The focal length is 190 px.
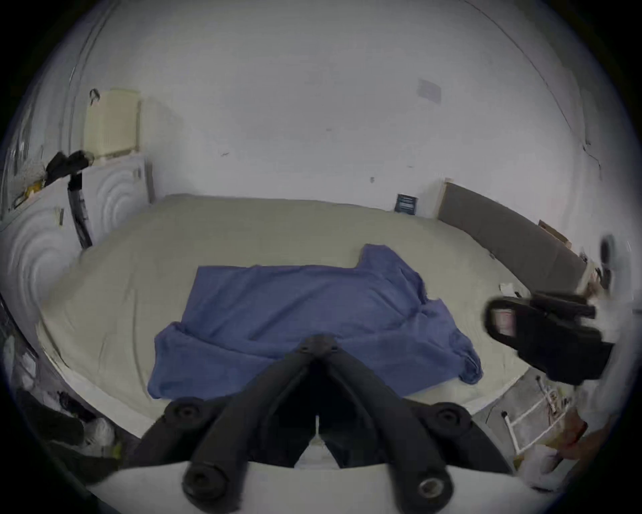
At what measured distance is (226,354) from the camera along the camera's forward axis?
0.857 ft

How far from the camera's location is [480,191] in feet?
4.26

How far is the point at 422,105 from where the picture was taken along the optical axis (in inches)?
36.37

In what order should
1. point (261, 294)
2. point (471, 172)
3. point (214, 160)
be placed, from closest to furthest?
1. point (261, 294)
2. point (214, 160)
3. point (471, 172)

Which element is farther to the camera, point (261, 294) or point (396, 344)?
point (261, 294)

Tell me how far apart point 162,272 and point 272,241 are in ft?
1.16

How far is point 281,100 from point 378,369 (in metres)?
1.32

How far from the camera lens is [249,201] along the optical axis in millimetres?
988

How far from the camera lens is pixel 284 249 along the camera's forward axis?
0.57 metres

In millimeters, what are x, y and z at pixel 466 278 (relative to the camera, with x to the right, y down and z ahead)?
(551, 78, 580)

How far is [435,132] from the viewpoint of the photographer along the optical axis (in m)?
1.03

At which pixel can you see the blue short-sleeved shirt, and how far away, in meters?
(313,314), 0.373 meters

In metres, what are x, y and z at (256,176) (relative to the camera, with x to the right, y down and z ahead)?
(-0.412, -0.522, 1.099)

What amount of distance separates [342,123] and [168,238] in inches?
43.88

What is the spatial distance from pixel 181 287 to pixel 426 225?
120.9cm

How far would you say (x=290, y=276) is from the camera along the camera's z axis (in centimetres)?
45.4

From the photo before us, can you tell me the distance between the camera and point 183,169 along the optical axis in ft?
3.23
